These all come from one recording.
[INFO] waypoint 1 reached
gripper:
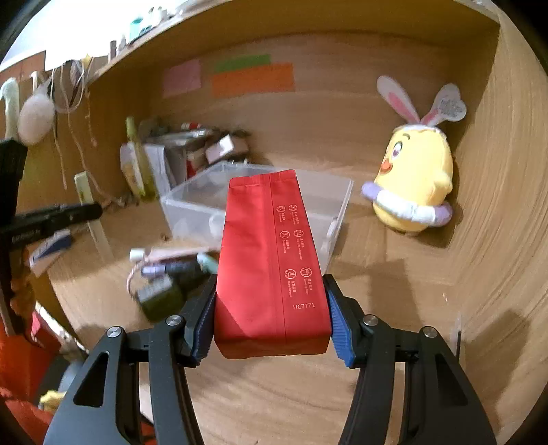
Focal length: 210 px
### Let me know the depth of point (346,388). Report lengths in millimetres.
139 mm

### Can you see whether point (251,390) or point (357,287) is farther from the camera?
Point (357,287)

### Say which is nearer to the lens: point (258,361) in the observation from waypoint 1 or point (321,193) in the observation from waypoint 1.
Point (258,361) in the observation from waypoint 1

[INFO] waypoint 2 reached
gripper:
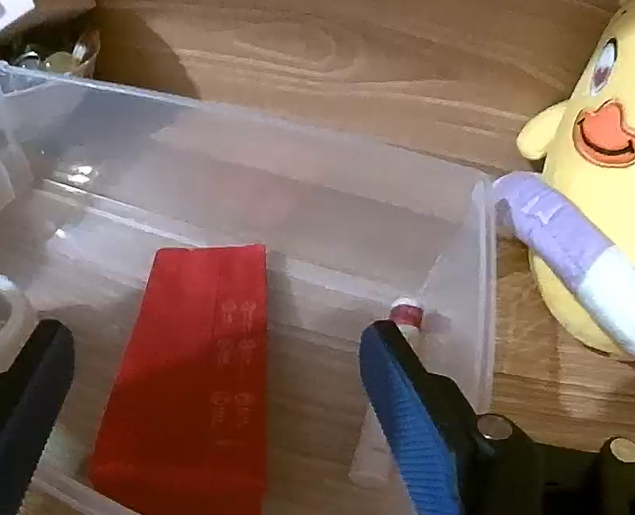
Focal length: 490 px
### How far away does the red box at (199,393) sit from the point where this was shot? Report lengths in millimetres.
164 mm

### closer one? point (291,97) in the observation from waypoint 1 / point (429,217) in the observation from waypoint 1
Point (429,217) in the observation from waypoint 1

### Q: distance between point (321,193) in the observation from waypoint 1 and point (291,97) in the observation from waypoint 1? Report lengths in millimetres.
221 mm

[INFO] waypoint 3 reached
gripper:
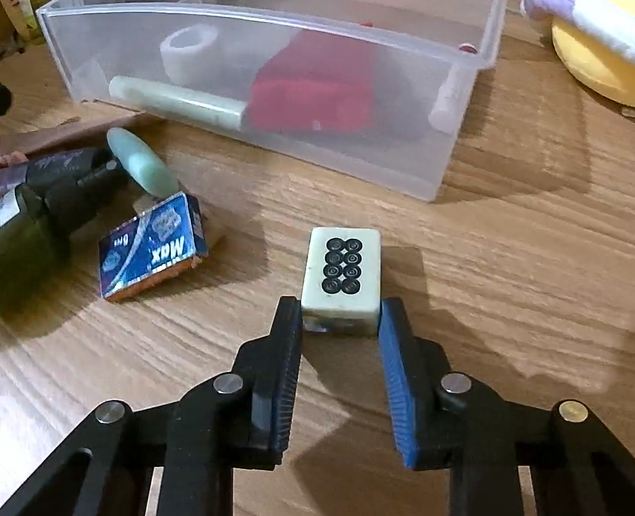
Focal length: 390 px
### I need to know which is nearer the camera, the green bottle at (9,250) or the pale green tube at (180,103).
The green bottle

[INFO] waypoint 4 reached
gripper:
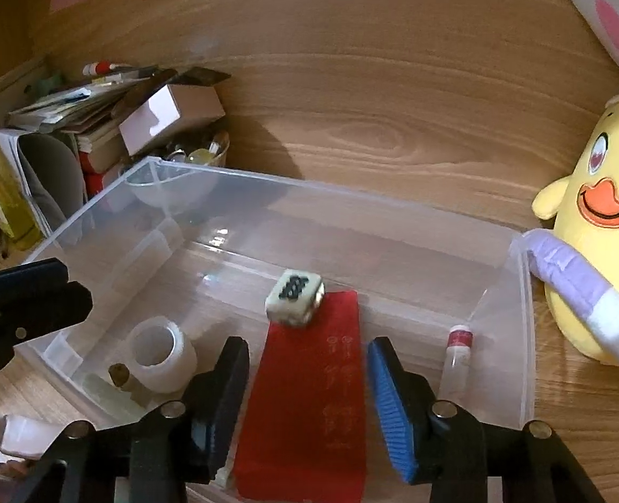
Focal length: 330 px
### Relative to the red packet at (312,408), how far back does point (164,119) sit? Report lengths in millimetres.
100 mm

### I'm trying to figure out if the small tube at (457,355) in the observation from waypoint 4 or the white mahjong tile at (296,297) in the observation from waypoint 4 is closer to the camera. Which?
The small tube

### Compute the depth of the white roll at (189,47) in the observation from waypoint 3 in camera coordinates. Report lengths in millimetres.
146 mm

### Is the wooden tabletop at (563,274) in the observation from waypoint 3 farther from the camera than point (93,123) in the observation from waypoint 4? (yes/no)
No

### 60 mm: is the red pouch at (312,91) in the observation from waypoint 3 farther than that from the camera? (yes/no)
Yes

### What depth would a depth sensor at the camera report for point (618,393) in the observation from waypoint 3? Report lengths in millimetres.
110 mm

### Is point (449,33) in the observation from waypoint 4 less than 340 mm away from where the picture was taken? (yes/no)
Yes

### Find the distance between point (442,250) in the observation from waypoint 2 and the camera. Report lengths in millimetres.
218 mm

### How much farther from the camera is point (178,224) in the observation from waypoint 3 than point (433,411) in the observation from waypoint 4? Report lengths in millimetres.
61 mm

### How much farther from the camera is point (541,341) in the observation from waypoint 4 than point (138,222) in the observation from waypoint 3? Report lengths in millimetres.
42 mm

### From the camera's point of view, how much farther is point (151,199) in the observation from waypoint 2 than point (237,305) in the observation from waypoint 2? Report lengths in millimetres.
33 mm

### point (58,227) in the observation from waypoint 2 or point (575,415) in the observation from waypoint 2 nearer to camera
Point (575,415) in the observation from waypoint 2

